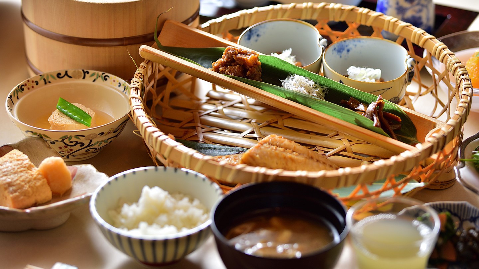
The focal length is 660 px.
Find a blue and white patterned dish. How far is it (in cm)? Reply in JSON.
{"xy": [132, 193], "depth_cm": 54.7}
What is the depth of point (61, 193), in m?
0.577
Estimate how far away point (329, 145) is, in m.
0.654
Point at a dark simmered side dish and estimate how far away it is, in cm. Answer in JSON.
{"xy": [376, 114], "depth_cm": 62.0}
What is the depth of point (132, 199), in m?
0.548
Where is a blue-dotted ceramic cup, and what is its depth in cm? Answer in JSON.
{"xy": [372, 59], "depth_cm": 73.7}
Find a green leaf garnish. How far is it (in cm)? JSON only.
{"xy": [74, 112], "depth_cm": 64.9}
